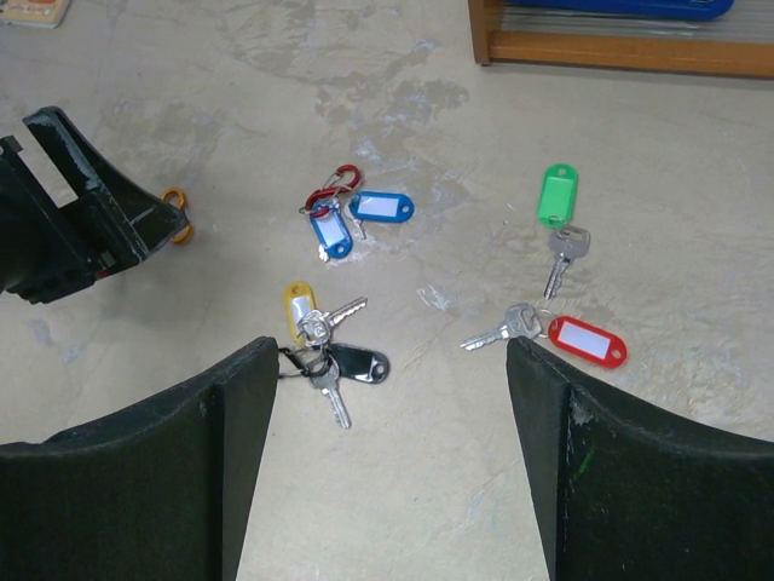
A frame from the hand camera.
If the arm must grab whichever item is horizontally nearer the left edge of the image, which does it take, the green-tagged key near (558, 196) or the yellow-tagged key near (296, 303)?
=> The yellow-tagged key.
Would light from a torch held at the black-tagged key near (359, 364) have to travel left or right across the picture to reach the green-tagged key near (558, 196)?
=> Right.
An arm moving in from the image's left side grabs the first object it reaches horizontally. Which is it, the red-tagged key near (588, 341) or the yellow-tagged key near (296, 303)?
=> The yellow-tagged key.
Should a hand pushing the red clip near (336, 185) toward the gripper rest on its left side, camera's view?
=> Yes.
